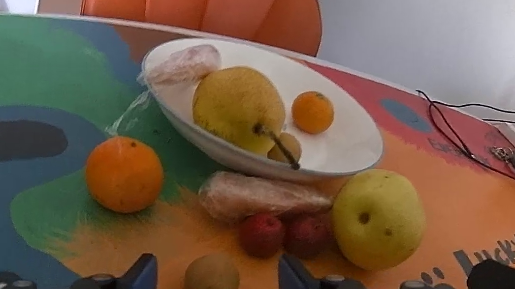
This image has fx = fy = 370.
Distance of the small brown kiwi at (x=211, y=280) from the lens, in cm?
15.7 cm
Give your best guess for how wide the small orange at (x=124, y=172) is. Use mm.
42 mm
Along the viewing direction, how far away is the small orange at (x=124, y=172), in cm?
17.6 cm
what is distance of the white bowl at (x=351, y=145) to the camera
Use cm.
29.2 cm
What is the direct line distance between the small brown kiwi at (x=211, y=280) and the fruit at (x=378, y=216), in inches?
3.7 in
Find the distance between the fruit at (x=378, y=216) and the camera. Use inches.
7.1 in
